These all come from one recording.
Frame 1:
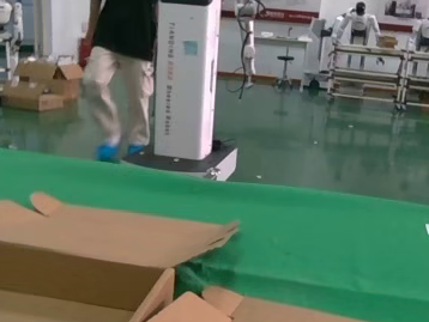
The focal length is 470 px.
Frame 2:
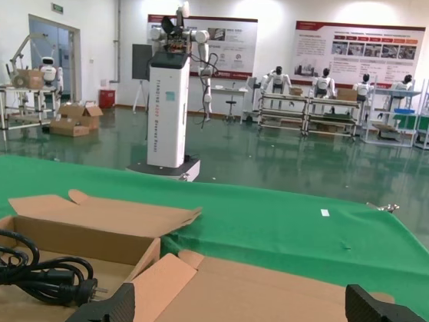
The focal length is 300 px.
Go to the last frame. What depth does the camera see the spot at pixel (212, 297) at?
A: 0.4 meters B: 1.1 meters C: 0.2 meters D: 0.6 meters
A
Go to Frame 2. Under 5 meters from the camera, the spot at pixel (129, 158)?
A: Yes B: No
A
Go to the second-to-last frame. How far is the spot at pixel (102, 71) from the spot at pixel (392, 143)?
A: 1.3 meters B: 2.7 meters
B
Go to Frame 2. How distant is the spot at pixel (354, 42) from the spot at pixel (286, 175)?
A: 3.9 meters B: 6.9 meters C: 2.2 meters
A
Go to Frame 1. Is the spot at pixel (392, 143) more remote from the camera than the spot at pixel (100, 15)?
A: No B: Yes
B
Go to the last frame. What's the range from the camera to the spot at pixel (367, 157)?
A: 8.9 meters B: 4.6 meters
B
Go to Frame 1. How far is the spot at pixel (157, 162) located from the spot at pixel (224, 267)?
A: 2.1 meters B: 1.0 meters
A
